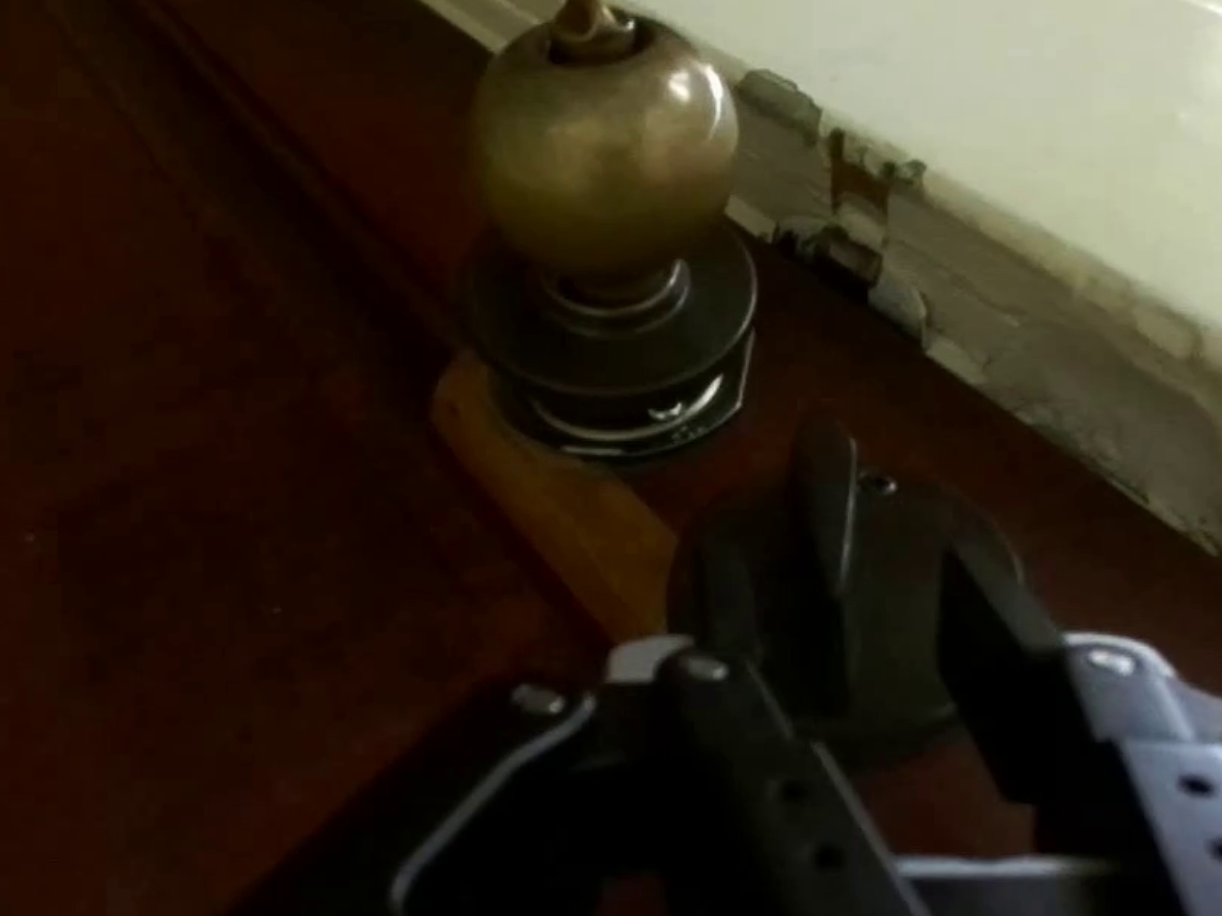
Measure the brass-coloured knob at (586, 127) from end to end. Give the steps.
Actual span ~ 5.1 cm
Edges: (513, 42), (690, 249)
Span in the image = sqrt((690 - 513)**2 + (249 - 42)**2) = 272 px
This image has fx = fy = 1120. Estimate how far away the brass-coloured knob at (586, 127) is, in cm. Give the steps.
Depth = focal length * actual span / span in the image = 1120 * 5.1 / 272 = 21.0 cm
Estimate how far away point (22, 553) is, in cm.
26.1
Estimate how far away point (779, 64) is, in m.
0.289
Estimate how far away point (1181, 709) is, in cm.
12.3
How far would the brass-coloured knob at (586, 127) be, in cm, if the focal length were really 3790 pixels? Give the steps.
Depth = focal length * actual span / span in the image = 3790 * 5.1 / 272 = 71.1 cm
